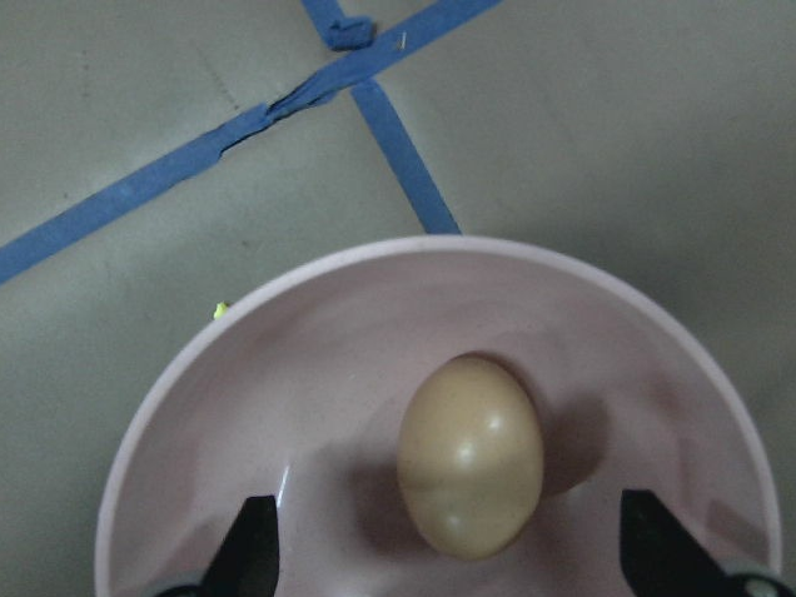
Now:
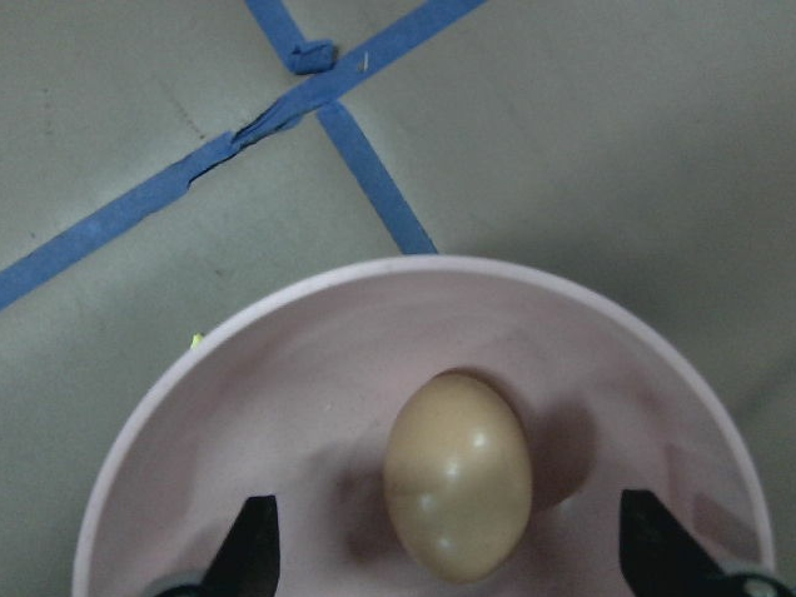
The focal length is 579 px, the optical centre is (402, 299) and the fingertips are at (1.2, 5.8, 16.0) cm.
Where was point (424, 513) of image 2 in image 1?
[436, 492]
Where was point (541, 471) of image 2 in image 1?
[552, 457]
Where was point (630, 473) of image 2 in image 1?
[641, 465]
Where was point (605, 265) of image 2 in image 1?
[630, 257]
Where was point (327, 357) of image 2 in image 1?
[347, 333]
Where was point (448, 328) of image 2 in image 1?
[470, 310]
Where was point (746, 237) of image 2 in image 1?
[771, 237]
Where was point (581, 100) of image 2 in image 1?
[617, 92]
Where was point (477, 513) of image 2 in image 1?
[489, 492]
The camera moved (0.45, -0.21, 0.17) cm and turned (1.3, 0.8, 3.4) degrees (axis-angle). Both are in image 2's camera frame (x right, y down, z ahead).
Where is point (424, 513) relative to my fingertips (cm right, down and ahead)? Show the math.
Same point in image 1: (436, 492)
Lens distortion: small
Without the rotation = (436, 492) rotated by (-1.3, -0.8, -3.4) degrees = (440, 504)
Shift in x = 440 - 424 = 16 px
Pixels from centre = 440 - 402 = 38 px
Depth = (focal length × move right - pixels from centre × move ahead) / shift = (579 × 0.45 - 38 × 0.17) / 16 = (260.55 - 6.46) / 16 = 254.09 / 16 = 15.9 cm
Right of the camera = (x - centre x) × depth / focal length = (424 - 402) × 15.9 / 579 = 0.6 cm
Down from the camera = (y - centre y) × depth / focal length = (513 - 299) × 15.9 / 579 = 5.9 cm
Offset = (right, down, depth) - fingertips = (0.6, 5.9, 15.9) - (1.2, 5.8, 16.0) = (-0.6, 0.1, -0.1) cm
Between the fingers? yes
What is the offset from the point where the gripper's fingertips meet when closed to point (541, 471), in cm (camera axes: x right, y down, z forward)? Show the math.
Same point in image 1: (552, 457)
Lens distortion: small
Without the rotation = (552, 457) rotated by (-1.3, -0.8, -3.4) degrees = (554, 462)
Shift in x = 554 - 541 = 13 px
Pixels from centre = 554 - 402 = 152 px
Depth = (focal length × move right - pixels from centre × move ahead) / shift = (579 × 0.45 - 152 × 0.17) / 13 = (260.55 - 25.84) / 13 = 234.71 / 13 = 18.1 cm
Right of the camera = (x - centre x) × depth / focal length = (541 - 402) × 18.1 / 579 = 4.3 cm
Down from the camera = (y - centre y) × depth / focal length = (471 - 299) × 18.1 / 579 = 5.4 cm
Offset = (right, down, depth) - fingertips = (4.3, 5.4, 18.1) - (1.2, 5.8, 16.0) = (3.1, -0.4, 2.1) cm
Between the fingers? no
